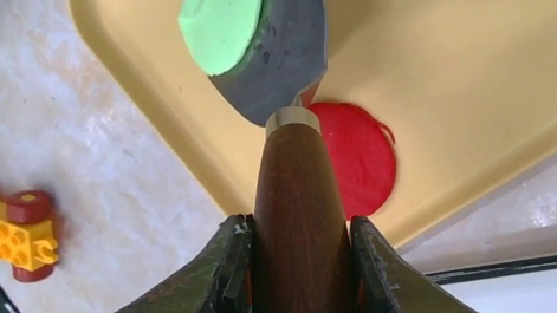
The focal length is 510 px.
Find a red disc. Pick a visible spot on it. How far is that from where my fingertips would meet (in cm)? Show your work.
Where the fingertips would meet: pixel (304, 224), depth ≈ 14.9 cm
Red disc: pixel (364, 155), depth ≈ 25.3 cm
Forward = object depth - fingertip depth = 25.3 - 14.9 = 10.4 cm
Right of the fingertips ≈ 2.7 cm
Down from the fingertips ≈ -2.0 cm
Total distance = sqrt(forward^2 + right^2 + down^2) = sqrt(10.4^2 + 2.7^2 + (-2.0)^2) = 10.9 cm
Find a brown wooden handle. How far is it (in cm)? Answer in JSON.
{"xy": [298, 178], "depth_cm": 13.6}
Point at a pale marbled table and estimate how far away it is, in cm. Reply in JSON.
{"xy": [65, 103], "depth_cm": 33.2}
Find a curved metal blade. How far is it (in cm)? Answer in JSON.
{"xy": [291, 20], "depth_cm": 21.7}
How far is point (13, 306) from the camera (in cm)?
41.9
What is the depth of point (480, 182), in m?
0.24
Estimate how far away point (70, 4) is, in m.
0.28
